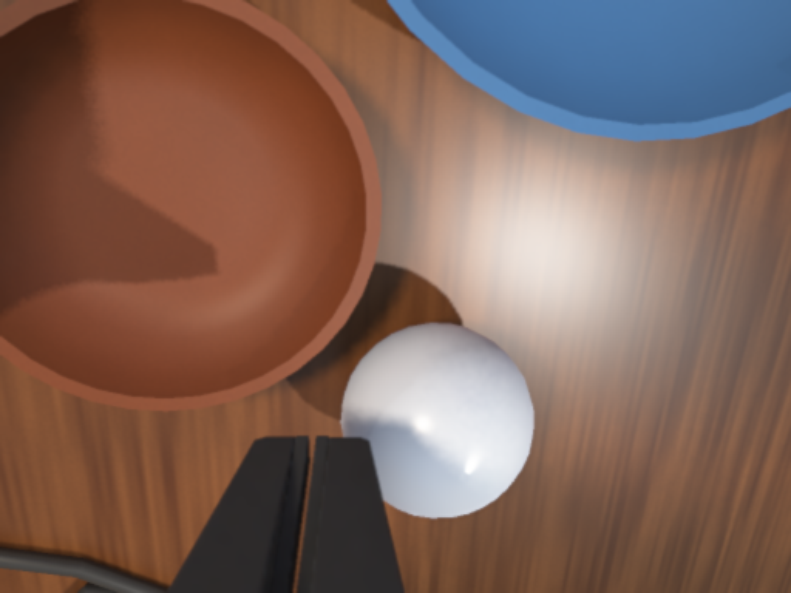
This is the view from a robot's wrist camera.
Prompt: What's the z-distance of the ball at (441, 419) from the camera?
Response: Depth: 13.2 cm.

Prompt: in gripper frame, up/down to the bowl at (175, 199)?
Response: A correction of 2.9 cm up.

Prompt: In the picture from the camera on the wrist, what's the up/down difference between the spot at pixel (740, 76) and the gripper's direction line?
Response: You need 5.2 cm up.

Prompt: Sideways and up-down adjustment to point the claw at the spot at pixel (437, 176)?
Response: Shift 2.5 cm right and 2.9 cm up.

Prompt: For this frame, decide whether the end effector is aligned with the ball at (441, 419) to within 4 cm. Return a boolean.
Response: True

